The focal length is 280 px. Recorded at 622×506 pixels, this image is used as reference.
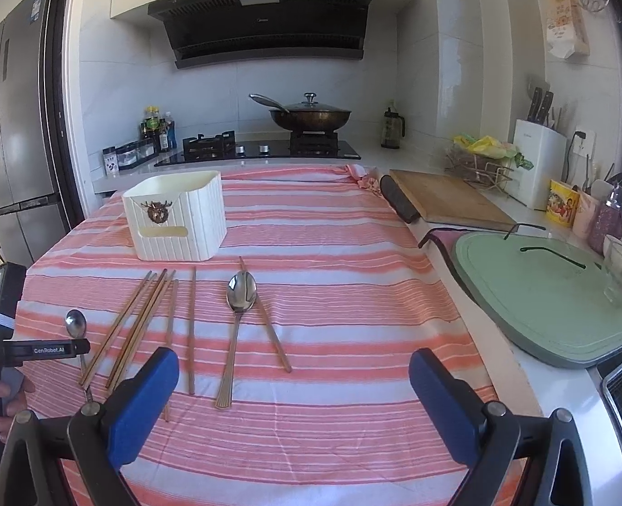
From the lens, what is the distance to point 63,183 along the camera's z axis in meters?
0.722

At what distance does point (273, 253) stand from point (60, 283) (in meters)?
0.424

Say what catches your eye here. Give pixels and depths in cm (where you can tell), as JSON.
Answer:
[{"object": "fridge", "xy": [16, 156]}, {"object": "pan", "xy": [311, 117], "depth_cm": 91.5}, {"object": "green board", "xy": [543, 288]}, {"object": "chopsticks", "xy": [139, 324], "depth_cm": 30.6}, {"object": "holder", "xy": [179, 215], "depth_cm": 40.0}, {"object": "wooden cutting board", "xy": [448, 197], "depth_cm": 53.9}]

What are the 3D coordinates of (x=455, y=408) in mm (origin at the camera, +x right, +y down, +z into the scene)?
(47, 49, 71)

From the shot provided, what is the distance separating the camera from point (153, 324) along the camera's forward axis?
31.1 centimetres

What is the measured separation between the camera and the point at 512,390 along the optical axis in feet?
0.638

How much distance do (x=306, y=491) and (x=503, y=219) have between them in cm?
54.1

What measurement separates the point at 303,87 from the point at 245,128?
360 mm

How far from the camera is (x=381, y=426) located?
0.213 metres

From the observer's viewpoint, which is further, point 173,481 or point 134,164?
point 134,164

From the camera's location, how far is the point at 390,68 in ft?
3.710

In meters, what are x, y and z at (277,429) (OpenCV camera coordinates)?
(-0.027, 0.155, 0.211)

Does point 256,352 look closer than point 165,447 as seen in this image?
No

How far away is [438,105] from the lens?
79.3 centimetres

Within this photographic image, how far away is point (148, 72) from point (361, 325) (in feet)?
5.104

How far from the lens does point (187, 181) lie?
49.4 cm

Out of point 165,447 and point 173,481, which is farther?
point 165,447

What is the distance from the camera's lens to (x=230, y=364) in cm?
27.2
